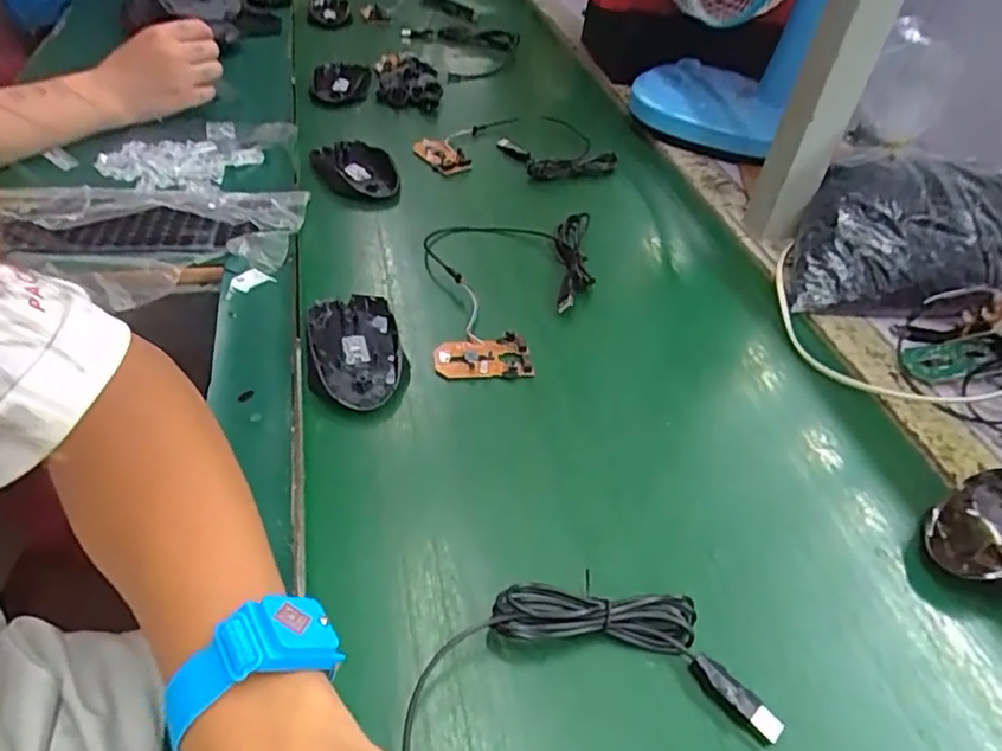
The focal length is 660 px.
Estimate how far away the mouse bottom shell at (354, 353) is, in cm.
46.6
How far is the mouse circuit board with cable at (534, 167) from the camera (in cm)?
72.7
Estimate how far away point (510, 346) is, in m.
0.526
